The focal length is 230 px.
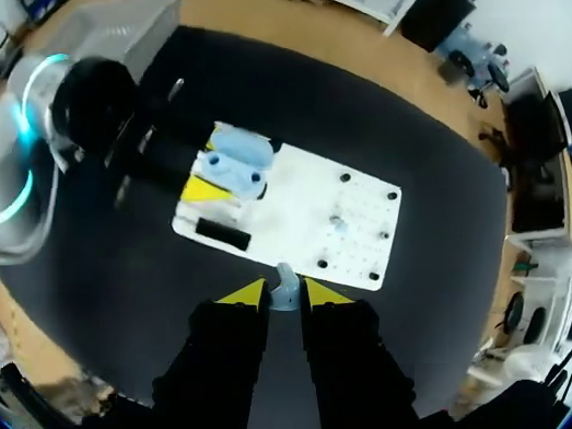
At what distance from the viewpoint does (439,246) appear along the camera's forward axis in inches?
13.29

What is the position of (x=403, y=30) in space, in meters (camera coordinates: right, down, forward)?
(0.987, -1.551, 1.305)

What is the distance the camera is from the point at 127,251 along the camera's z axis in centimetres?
26.7

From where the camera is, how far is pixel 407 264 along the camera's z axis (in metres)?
0.325

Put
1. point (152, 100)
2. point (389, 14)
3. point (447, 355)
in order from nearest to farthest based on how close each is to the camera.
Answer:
point (152, 100), point (447, 355), point (389, 14)

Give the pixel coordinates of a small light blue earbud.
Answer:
(284, 281)

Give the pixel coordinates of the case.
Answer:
[237,165]

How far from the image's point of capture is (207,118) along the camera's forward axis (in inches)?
11.84

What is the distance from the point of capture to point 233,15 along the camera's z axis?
1128mm

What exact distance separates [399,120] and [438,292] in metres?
0.315

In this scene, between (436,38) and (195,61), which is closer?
(195,61)

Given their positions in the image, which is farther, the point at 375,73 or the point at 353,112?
the point at 375,73

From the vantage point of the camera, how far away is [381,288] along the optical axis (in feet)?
1.032

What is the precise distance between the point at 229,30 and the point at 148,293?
61.25 inches

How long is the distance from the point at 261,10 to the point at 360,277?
1778mm

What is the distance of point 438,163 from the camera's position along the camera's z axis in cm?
35.5

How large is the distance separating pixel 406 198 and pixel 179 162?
34.5cm

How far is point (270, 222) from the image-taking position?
11.65 inches

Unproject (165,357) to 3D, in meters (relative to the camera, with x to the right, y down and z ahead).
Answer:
(-0.177, 0.213, 0.260)

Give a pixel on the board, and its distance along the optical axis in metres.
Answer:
[320,200], 0.308 metres
